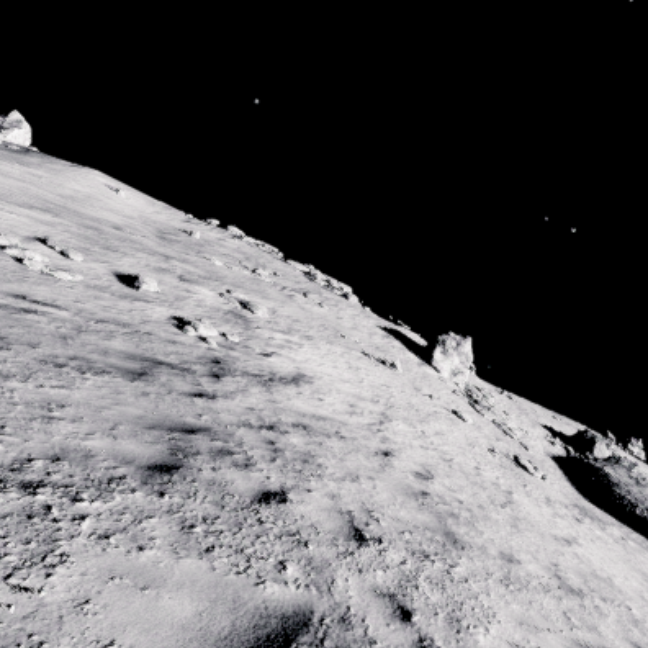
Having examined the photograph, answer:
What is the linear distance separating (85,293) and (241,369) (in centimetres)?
442

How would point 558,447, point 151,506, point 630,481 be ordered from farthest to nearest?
1. point 558,447
2. point 630,481
3. point 151,506

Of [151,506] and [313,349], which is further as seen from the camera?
[313,349]

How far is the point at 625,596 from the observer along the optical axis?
8.37 metres

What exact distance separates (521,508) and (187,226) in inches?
1338

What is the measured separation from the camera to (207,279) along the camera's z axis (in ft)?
81.7

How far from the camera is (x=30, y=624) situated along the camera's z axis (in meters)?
2.90

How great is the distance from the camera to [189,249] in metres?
31.8

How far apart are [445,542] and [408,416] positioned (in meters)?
12.0

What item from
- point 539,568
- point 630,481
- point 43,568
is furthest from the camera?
point 630,481

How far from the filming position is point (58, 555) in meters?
3.57

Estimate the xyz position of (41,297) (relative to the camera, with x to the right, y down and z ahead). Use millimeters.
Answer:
(-5969, -478, 12363)

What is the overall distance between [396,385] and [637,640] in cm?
1701

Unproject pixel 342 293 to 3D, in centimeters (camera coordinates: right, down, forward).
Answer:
(175, -219, 4237)

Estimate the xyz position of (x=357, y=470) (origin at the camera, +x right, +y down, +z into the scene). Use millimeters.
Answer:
(588, 2472, 8527)

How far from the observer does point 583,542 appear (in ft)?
39.2

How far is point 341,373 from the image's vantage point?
63.7ft

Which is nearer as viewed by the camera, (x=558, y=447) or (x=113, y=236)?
(x=113, y=236)

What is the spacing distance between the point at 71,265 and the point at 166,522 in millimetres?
13563

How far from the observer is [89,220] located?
25.4 metres

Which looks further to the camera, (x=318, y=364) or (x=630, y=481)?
(x=630, y=481)

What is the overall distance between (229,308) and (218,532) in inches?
660

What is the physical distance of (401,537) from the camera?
6205 millimetres
